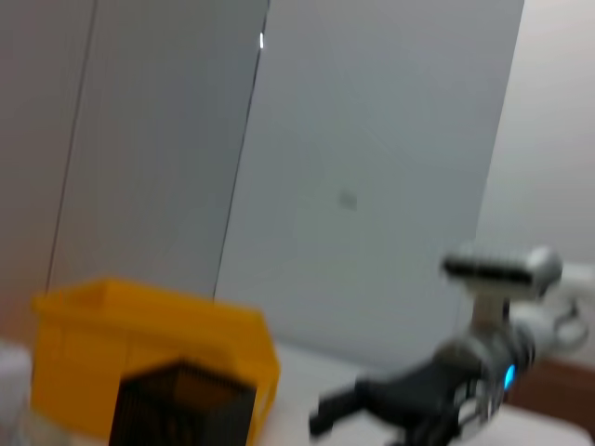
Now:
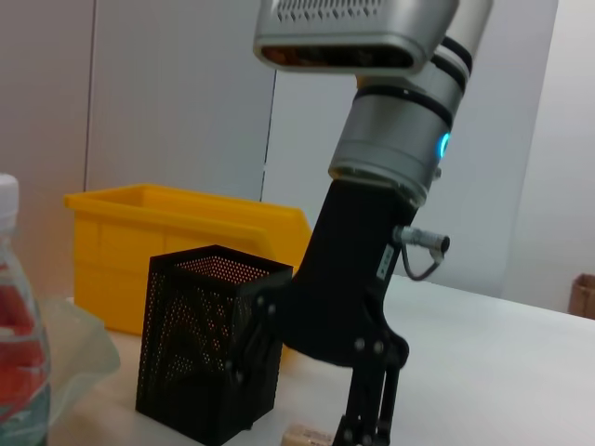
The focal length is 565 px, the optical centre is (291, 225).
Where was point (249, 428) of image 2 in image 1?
out of view
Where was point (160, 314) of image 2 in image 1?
[127, 437]
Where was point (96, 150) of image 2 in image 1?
[63, 247]
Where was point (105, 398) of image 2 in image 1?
out of view
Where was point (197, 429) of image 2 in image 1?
out of view
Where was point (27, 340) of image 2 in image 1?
out of view
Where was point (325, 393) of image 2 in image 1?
out of view
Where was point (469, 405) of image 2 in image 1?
out of view
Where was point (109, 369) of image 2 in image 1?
out of view
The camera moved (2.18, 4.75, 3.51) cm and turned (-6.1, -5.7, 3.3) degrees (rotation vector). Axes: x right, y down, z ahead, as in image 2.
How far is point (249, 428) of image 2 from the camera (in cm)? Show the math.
Match in image 1: out of view, so can't triangulate
Depth by eye ~ 39.2 cm
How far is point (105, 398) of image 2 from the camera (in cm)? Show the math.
Match in image 1: out of view, so can't triangulate
Depth by eye ~ 40.9 cm
